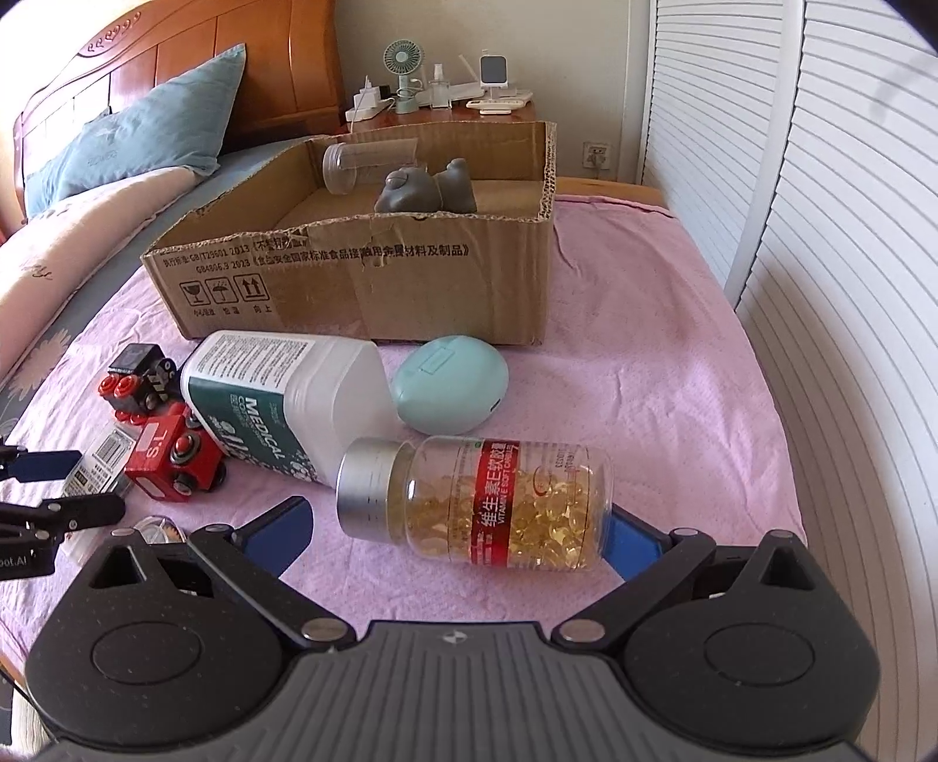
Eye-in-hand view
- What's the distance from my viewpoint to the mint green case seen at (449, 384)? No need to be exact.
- It's about 20 cm away.
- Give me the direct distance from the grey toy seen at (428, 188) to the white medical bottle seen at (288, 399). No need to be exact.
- 21 cm
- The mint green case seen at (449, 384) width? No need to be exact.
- 6 cm, roughly.
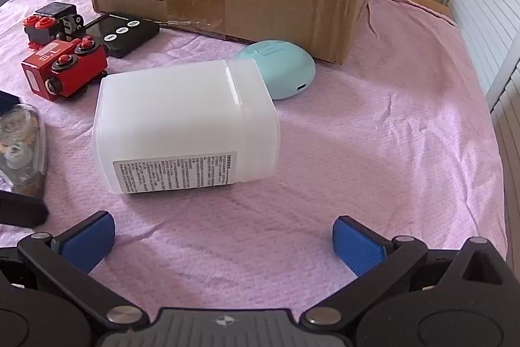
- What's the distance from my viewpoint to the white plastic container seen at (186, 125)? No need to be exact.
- It's about 14 cm away.
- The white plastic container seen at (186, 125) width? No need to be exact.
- 8 cm, roughly.
